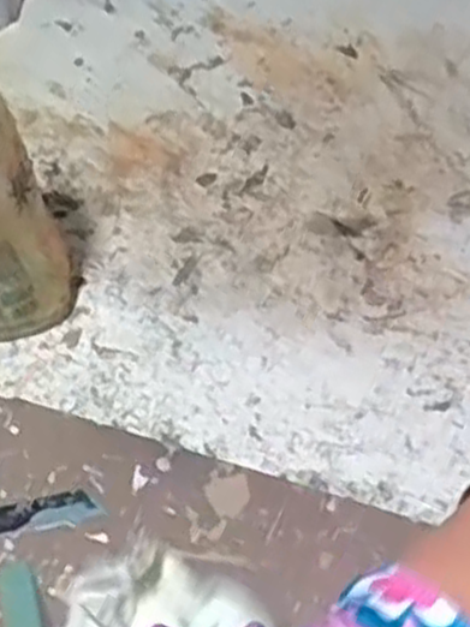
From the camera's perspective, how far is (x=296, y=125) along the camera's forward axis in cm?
67.2

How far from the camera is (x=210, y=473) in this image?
497 mm

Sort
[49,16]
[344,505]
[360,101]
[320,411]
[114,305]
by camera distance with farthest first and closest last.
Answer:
[49,16]
[360,101]
[114,305]
[320,411]
[344,505]

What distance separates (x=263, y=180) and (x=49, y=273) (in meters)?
0.17

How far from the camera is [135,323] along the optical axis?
57.7cm

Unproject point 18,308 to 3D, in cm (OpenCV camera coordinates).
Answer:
(-12.5, -0.3, 54.4)

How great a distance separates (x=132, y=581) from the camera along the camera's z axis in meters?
0.28

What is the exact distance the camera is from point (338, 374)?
54.6 centimetres

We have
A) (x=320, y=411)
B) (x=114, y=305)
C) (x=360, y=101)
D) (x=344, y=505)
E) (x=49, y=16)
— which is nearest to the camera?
(x=344, y=505)

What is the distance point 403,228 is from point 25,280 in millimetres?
239

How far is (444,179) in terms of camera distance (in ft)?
2.06

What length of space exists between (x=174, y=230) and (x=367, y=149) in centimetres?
14.5

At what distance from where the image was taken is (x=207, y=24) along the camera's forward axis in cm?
74.5

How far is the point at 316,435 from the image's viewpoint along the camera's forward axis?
525mm

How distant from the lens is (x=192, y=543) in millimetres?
471

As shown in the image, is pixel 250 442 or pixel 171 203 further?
pixel 171 203

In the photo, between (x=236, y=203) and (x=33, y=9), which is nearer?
(x=236, y=203)

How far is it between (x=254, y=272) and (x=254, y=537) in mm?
182

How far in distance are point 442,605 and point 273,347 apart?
12.33 inches

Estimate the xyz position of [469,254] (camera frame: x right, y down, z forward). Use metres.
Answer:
(0.144, -0.036, 0.589)

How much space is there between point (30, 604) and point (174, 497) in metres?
0.17

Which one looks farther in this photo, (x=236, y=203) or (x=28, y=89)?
(x=28, y=89)

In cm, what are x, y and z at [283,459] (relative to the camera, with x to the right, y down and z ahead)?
(2.6, 8.1, 51.8)
